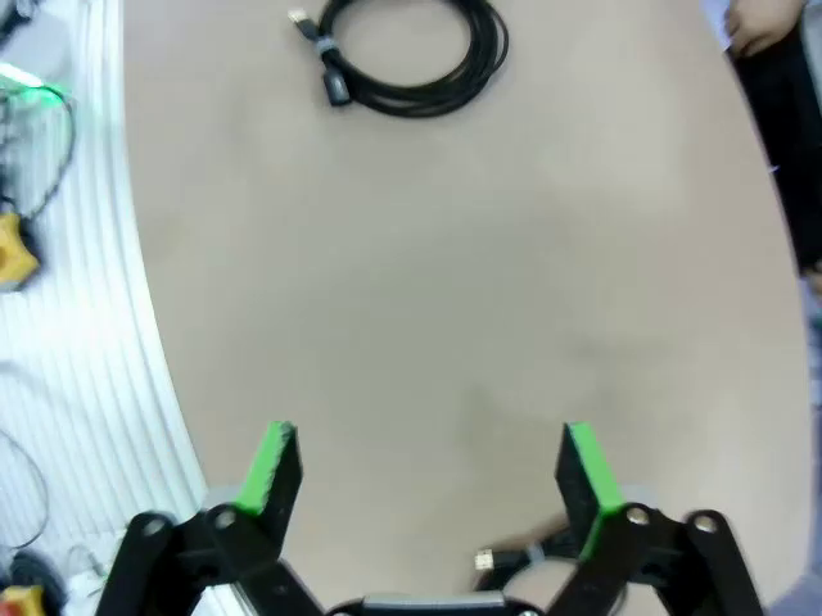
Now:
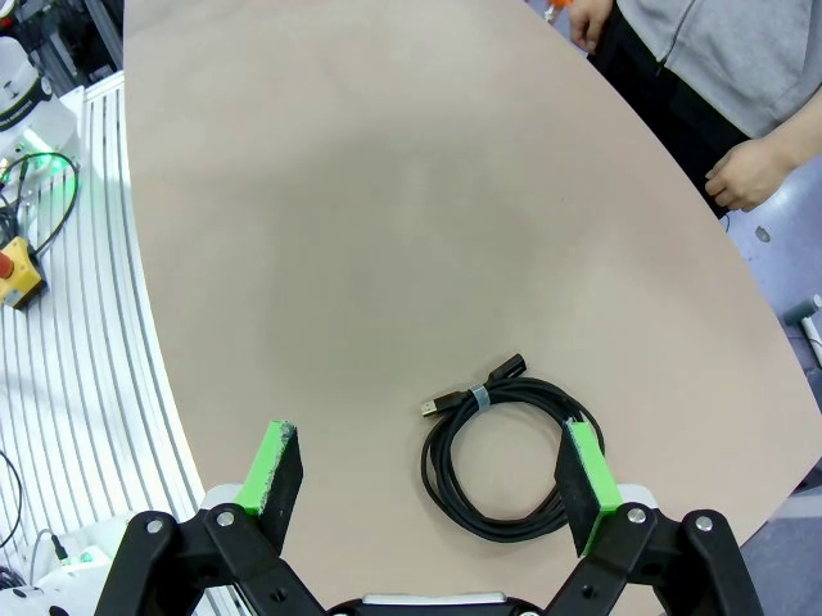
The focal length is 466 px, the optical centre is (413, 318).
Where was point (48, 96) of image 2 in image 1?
[26, 19]
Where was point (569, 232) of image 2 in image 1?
[673, 379]
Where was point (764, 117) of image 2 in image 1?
out of view
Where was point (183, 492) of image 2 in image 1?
hidden
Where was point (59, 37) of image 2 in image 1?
out of view
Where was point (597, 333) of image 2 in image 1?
[659, 493]
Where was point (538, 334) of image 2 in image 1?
hidden
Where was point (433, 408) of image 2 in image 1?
[487, 563]
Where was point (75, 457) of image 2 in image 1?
[99, 467]
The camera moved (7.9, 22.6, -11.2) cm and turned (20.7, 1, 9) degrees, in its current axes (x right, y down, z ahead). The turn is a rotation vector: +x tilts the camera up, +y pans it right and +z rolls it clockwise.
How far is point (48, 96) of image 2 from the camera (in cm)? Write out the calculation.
Match in image 1: (26, 19)
Lens distortion: too large to triangulate
Estimated depth: about 56.3 cm
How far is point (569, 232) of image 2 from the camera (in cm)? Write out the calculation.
Match in image 1: (673, 379)
Lens distortion: too large to triangulate
Estimated depth: about 43.8 cm
